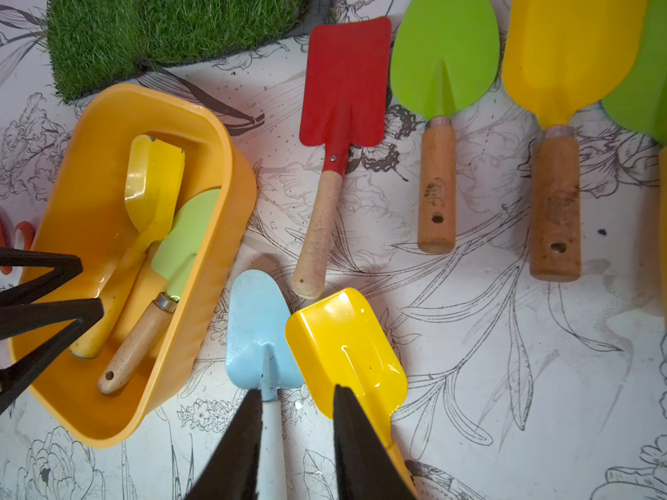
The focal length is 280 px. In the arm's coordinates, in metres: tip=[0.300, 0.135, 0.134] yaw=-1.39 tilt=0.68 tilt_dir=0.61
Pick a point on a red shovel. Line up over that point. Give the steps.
Red shovel: pixel (348, 49)
Where the gripper would land: (349, 345)
Gap right in the image ~ 0.005 m
Gap up in the image ~ 0.211 m
Image right, in the arm's axes = (cos(yaw), sin(yaw)) = (cos(-1.39), sin(-1.39)) = (0.180, -0.984)
Image up, in the arm's axes = (-sin(yaw), cos(yaw)) = (0.984, 0.180)
Move = gap right * image right + gap up * image up = 0.005 * (0.180, -0.984) + 0.211 * (0.984, 0.180) = (0.209, 0.033) m
Goal = tip + move = (0.300, 0.135) + (0.209, 0.033) = (0.509, 0.168) m
Length of the move = sqrt(0.209**2 + 0.033**2) = 0.212 m
Lined up before the move (within 0.02 m)? 0.212 >= 0.02, so no
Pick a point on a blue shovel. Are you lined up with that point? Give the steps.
Blue shovel: pixel (259, 358)
Where the gripper would land: (349, 345)
Gap right in the image ~ -0.075 m
Gap up in the image ~ -0.016 m
Image right, in the arm's axes = (cos(yaw), sin(yaw)) = (cos(-1.39), sin(-1.39)) = (0.180, -0.984)
Image up, in the arm's axes = (-sin(yaw), cos(yaw)) = (0.984, 0.180)
Move = gap right * image right + gap up * image up = -0.075 * (0.180, -0.984) + (-0.016) * (0.984, 0.180) = (-0.029, 0.071) m
Goal = tip + move = (0.300, 0.135) + (-0.029, 0.071) = (0.271, 0.206) m
Length of the move = sqrt((-0.029)**2 + 0.071**2) = 0.077 m
Lined up (within 0.02 m)? 0.077 >= 0.02, so no
